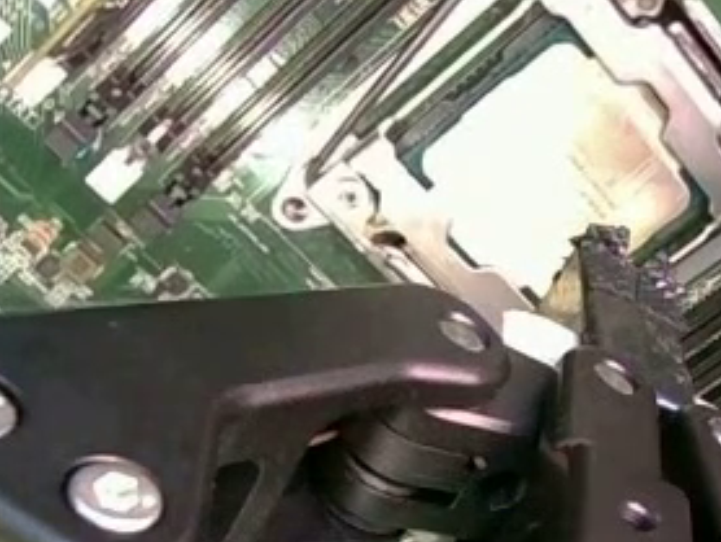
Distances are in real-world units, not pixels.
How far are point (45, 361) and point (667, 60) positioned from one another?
14.2cm

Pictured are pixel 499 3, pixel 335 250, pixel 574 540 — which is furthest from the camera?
pixel 335 250

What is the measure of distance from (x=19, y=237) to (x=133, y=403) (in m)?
0.160

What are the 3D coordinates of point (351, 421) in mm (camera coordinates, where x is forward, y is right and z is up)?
(111, -1, -16)

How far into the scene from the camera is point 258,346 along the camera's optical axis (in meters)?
0.097

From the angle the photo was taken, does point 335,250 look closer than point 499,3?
No

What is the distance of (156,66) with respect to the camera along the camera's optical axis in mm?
208

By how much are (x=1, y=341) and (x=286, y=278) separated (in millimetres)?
146

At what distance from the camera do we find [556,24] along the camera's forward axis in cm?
19.3

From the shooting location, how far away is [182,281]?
9.13 inches

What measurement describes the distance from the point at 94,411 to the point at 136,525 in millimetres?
12

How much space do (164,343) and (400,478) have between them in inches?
1.30

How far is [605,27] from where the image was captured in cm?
18.9

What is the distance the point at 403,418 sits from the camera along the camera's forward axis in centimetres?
10.9

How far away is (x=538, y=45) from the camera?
195 mm

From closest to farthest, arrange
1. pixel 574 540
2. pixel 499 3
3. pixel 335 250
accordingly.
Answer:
pixel 574 540, pixel 499 3, pixel 335 250

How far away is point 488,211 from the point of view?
0.207m

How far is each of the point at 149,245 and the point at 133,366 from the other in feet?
0.477

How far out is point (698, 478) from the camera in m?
0.105

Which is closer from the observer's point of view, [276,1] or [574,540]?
[574,540]

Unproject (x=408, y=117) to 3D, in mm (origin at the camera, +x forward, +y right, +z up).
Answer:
(205, 10, 29)

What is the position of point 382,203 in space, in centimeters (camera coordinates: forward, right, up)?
(21.1, 0.5, 1.3)
